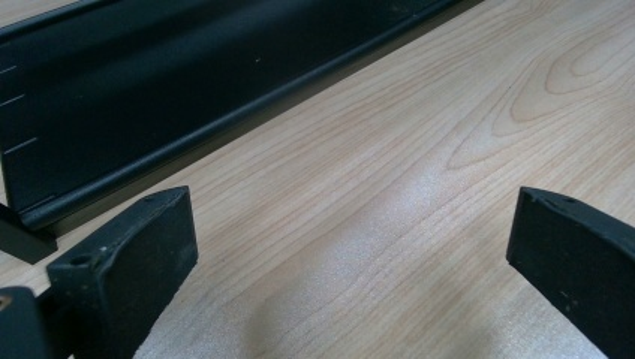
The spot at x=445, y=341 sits 14.7 centimeters from the camera.
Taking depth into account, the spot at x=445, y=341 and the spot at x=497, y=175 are 10.5 centimeters apart.
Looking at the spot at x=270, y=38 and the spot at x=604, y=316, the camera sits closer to the spot at x=604, y=316.
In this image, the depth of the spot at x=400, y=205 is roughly 19.0 centimeters.
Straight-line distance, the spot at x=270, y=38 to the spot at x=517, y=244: 23.7 centimeters.
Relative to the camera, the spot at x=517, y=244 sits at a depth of 9.1 centimeters.
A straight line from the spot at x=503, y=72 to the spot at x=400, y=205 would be 15.4 centimeters long.
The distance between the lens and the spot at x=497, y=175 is 19.8 centimeters.
